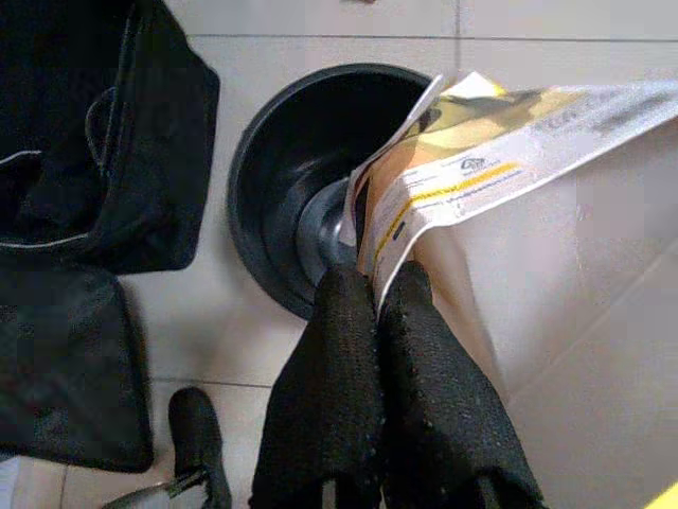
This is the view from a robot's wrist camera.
Give the 3D distance separating the wrapper at pixel x=487, y=159 and the spot at x=509, y=150.
Answer:
0.6 centimeters
Checking: how far is the spot at x=260, y=45 from my camera right now?
[1] 116.5 centimeters
[2] 66.9 centimeters
[3] 22.0 centimeters
[4] 38.4 centimeters
Answer:
2
Which is at a greater distance from the camera, the spot at x=509, y=150 or the rubbish bin at pixel x=278, y=203?
[1] the spot at x=509, y=150
[2] the rubbish bin at pixel x=278, y=203
Answer:
2
Looking at this photo, what's the depth of the spot at x=460, y=80?
[1] 16.9 centimeters
[2] 8.4 centimeters
[3] 4.2 centimeters
[4] 2.1 centimeters
Answer:
1
